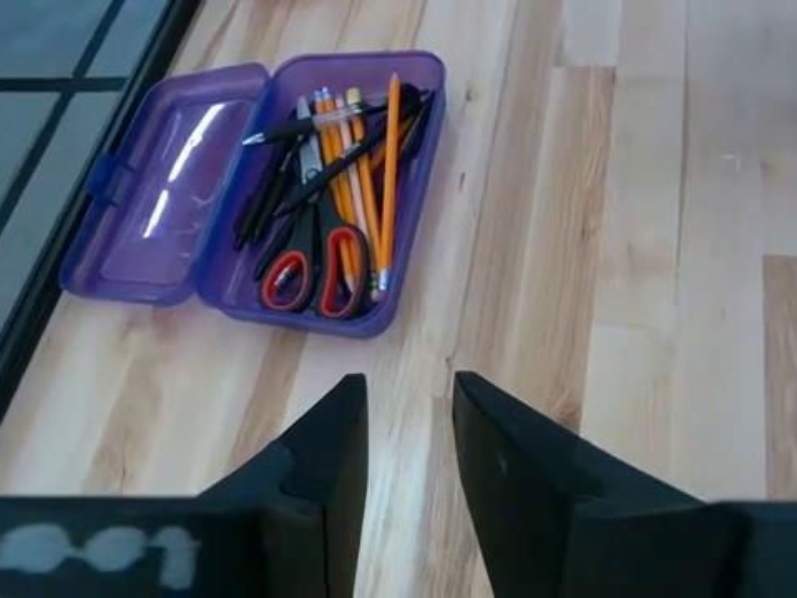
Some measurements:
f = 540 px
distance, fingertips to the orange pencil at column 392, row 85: 33 cm
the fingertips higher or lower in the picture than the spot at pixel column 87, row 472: higher
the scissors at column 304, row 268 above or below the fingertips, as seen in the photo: above
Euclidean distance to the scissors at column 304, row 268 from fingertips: 25 cm
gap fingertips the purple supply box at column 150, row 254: 37 cm
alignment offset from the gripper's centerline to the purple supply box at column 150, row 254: left by 18 cm / down by 5 cm
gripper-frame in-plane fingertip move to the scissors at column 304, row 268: left by 5 cm / down by 4 cm
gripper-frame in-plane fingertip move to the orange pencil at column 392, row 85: right by 1 cm / up by 7 cm
